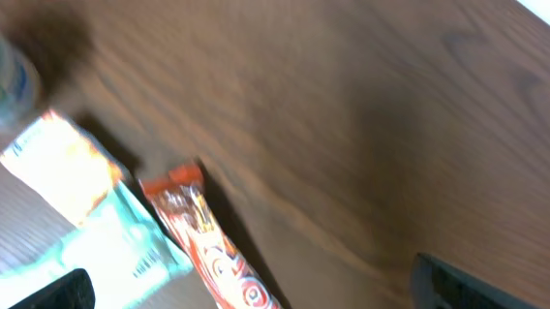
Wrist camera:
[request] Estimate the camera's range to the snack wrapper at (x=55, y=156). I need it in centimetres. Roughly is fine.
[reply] 23 centimetres.
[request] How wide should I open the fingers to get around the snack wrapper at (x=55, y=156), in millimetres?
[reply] 74 millimetres.
